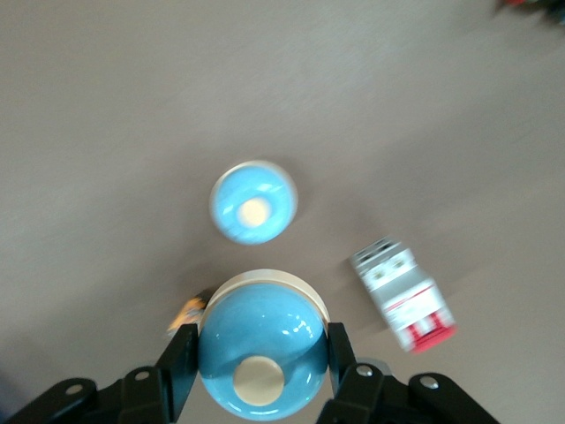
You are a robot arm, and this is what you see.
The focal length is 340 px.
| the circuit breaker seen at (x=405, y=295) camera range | 238mm. |
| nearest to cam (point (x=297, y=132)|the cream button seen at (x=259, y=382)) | The cream button seen at (x=259, y=382). |
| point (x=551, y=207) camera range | 296mm. |
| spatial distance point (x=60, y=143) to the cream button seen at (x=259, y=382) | 237mm. |
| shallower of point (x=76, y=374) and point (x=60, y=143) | Point (x=60, y=143). |
